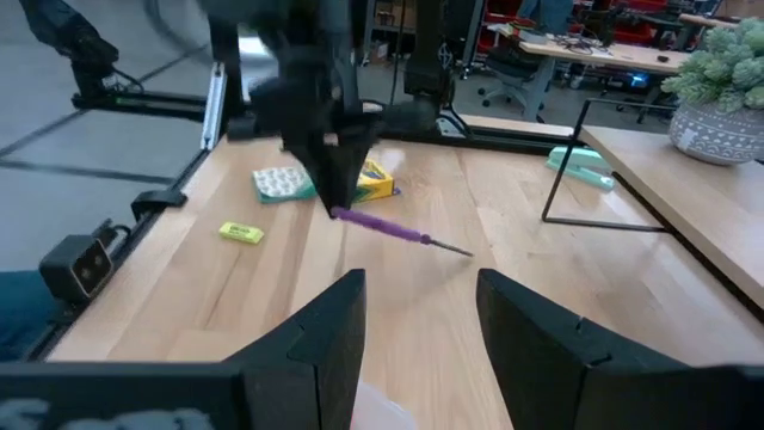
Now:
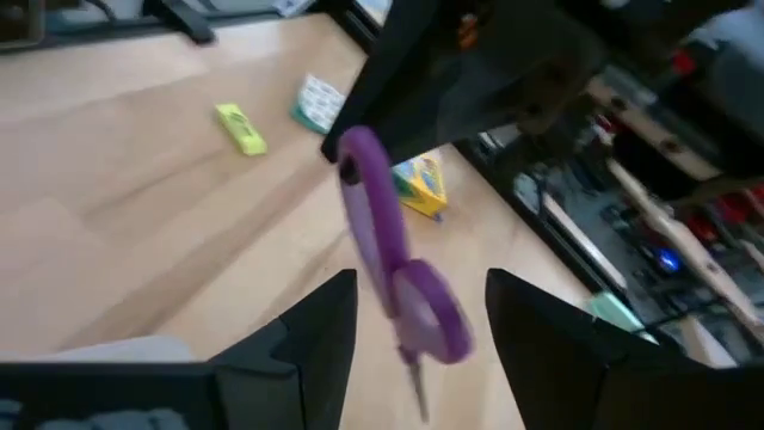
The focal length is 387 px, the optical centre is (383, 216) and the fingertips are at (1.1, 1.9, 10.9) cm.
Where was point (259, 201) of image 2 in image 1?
[282, 260]
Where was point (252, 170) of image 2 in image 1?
[265, 248]
